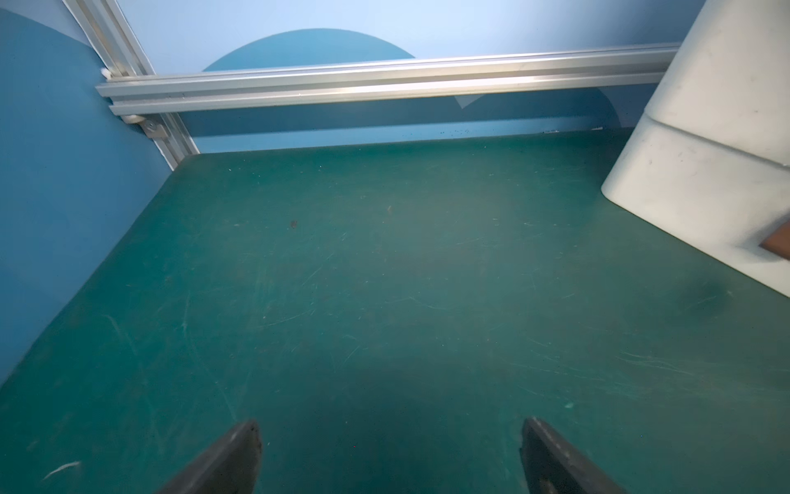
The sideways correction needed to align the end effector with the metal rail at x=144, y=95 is 28.5cm left.
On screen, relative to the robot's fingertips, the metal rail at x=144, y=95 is higher.
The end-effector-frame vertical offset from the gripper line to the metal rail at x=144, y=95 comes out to 10.7cm up.
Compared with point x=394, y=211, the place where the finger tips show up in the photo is lower.
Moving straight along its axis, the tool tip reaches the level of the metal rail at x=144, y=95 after 30.5cm.
